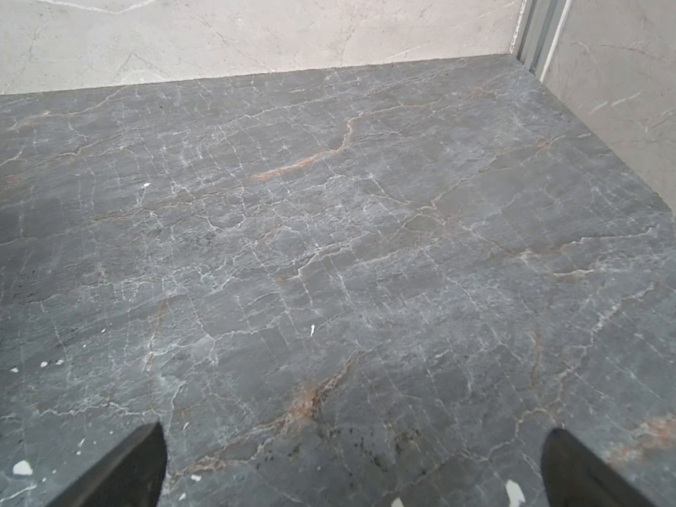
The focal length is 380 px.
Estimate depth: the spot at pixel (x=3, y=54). 36.3 cm
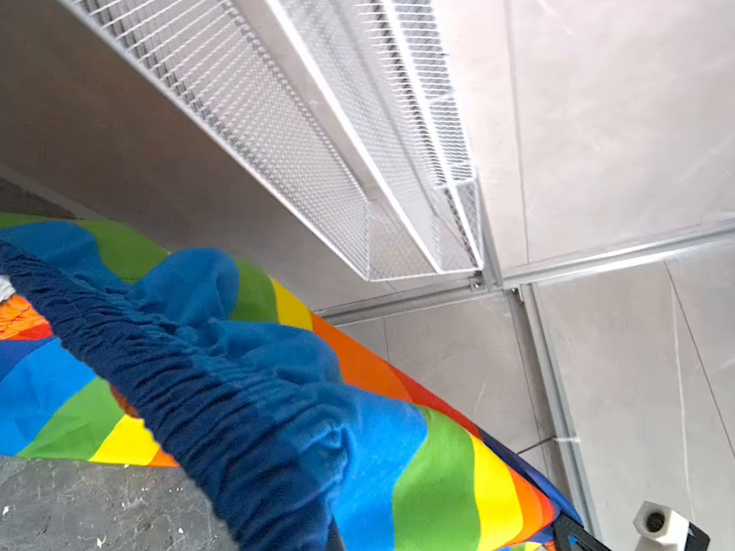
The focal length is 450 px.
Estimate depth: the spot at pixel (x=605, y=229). 77.4 cm
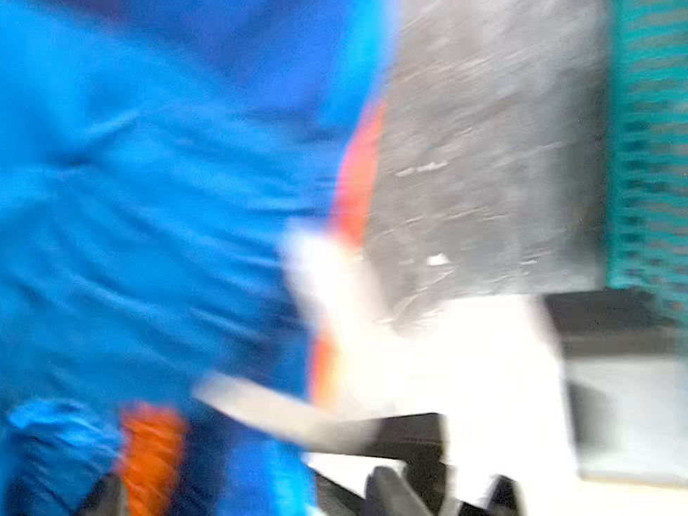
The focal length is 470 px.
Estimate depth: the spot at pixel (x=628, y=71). 29.7 cm
